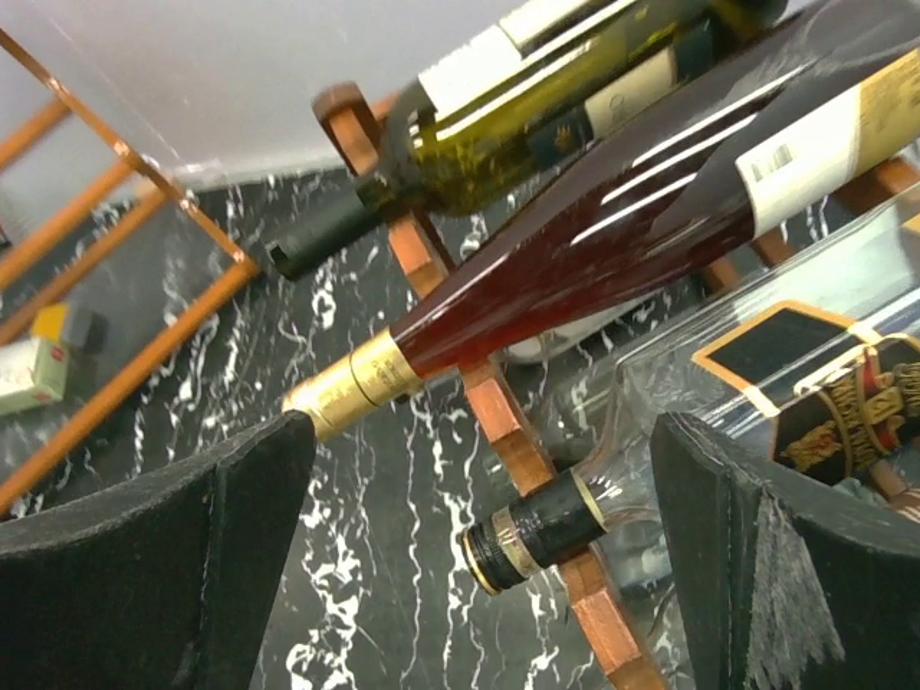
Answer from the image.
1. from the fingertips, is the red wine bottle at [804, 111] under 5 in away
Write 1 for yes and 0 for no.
0
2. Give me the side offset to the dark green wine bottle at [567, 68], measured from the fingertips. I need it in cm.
That's 3.4 cm to the right.
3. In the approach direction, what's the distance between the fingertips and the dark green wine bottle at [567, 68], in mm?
About 203 mm, forward only.
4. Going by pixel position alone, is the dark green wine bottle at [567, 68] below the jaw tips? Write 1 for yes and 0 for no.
0.
